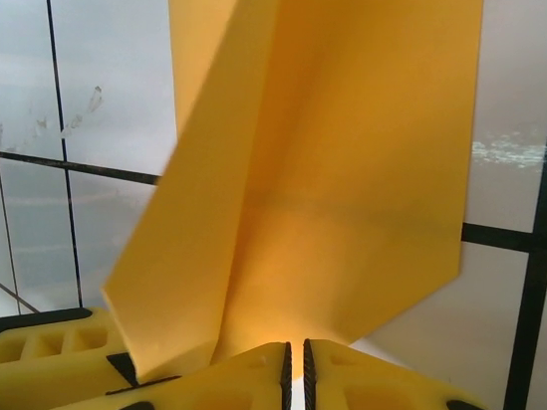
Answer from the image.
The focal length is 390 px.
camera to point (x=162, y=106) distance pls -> 140 millimetres.
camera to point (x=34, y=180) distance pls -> 225 millimetres.
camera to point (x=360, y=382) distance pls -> 68 millimetres.
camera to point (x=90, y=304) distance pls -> 204 millimetres.
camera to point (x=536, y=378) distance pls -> 75 millimetres.
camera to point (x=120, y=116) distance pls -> 159 millimetres.
